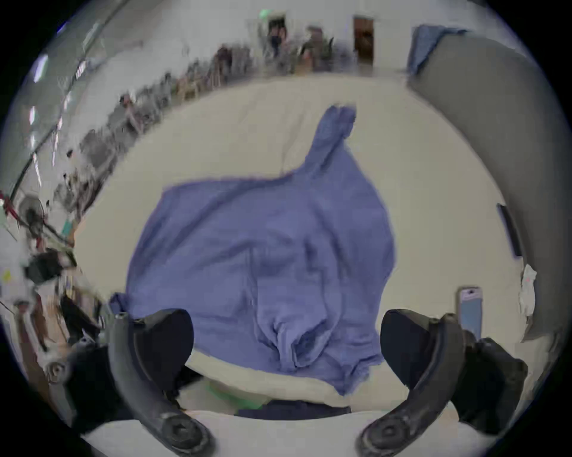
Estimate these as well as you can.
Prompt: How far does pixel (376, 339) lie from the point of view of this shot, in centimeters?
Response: 17.7 cm.

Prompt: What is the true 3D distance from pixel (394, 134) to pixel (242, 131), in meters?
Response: 0.471 m.

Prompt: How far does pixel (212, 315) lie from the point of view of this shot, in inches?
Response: 9.0 in.

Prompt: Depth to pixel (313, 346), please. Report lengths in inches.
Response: 7.3 in.

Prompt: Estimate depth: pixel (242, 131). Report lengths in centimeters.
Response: 48.6 cm.

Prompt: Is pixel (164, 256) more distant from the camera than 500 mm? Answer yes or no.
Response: No.

